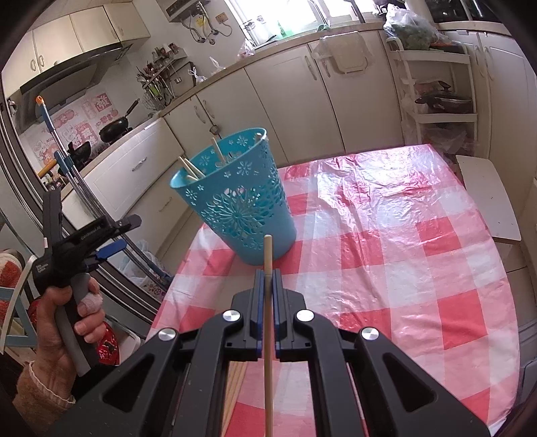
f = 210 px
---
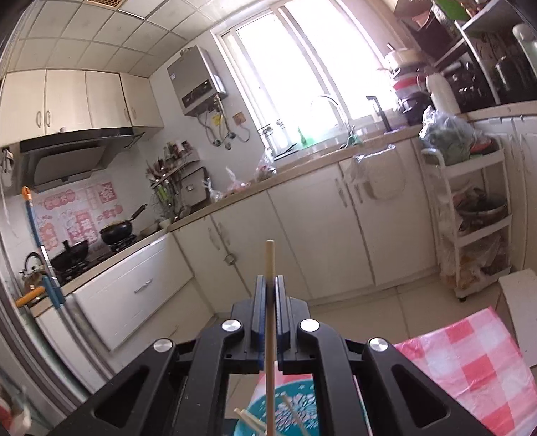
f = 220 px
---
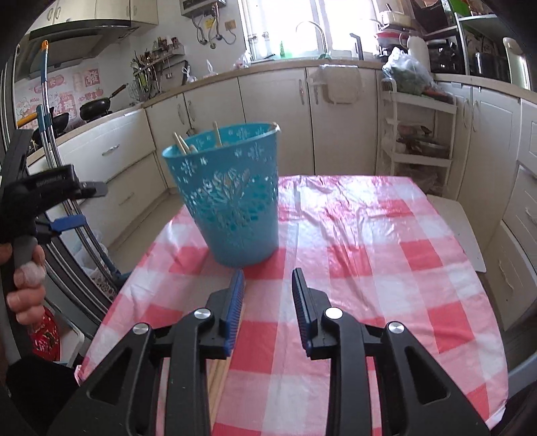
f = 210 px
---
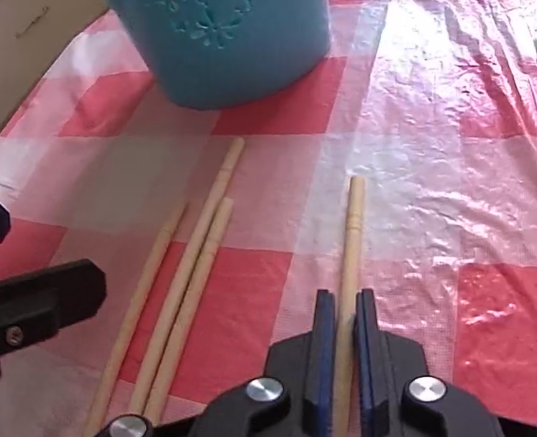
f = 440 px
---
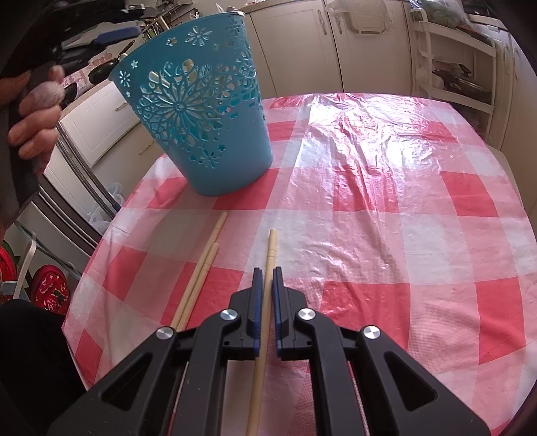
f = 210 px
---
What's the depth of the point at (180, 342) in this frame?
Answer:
0.066 metres
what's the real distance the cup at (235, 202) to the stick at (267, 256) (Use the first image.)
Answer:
0.092 metres
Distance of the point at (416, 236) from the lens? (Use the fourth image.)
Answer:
0.138 metres
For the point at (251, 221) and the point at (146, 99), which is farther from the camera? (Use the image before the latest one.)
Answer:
the point at (146, 99)
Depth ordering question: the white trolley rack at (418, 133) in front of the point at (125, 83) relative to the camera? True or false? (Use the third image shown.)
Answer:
true
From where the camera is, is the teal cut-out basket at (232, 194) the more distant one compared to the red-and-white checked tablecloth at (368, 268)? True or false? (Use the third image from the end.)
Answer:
false
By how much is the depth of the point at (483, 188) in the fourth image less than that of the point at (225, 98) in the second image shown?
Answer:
1.361 metres
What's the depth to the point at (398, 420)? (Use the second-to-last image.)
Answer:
0.074 metres
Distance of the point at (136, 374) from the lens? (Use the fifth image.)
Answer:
0.045 metres
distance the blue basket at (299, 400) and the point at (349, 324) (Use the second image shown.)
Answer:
0.889 metres
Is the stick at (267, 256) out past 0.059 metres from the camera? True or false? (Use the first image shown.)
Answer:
true
